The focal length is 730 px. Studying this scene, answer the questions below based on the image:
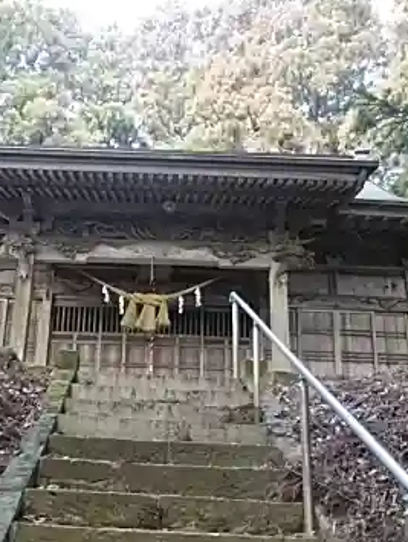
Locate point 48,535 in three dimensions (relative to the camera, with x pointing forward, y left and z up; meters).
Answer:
(2.97, 0.66, -1.11)

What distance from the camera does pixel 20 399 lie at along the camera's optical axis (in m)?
4.85

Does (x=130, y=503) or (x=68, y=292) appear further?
(x=68, y=292)

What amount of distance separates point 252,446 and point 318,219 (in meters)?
5.71

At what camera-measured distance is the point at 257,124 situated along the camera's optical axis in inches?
727

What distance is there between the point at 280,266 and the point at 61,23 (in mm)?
16909

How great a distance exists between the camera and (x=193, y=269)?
1045 centimetres

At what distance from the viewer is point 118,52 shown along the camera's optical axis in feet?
81.5

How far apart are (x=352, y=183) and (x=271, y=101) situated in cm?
1041

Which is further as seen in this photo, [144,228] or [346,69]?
[346,69]

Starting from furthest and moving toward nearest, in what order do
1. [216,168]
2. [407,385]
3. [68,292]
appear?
[68,292], [216,168], [407,385]

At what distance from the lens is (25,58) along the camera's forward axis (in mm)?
22448

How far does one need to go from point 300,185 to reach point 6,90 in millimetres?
13783

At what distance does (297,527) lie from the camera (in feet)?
11.2

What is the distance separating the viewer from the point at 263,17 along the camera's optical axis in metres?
21.6

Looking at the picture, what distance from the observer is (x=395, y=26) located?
57.1 ft

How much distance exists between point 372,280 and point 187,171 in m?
3.39

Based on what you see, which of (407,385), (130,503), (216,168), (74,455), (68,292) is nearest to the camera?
(130,503)

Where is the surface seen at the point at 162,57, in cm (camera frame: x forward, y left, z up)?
(2463, 139, 702)

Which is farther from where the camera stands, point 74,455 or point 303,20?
point 303,20

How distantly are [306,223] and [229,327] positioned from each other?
6.42ft

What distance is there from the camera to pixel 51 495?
10.9 feet

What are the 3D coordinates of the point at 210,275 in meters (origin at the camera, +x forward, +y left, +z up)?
(10.78, -0.08, -0.07)
